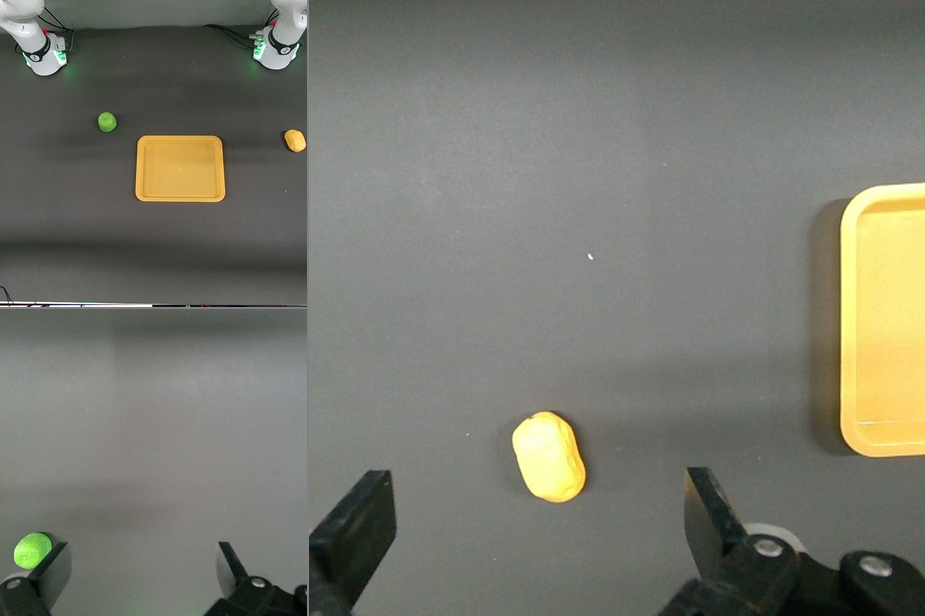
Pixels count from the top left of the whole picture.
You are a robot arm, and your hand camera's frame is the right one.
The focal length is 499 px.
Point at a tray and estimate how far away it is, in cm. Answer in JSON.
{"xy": [915, 320], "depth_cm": 49.6}
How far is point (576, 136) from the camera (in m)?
0.49
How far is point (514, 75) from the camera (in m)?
0.48
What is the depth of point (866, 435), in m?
0.50
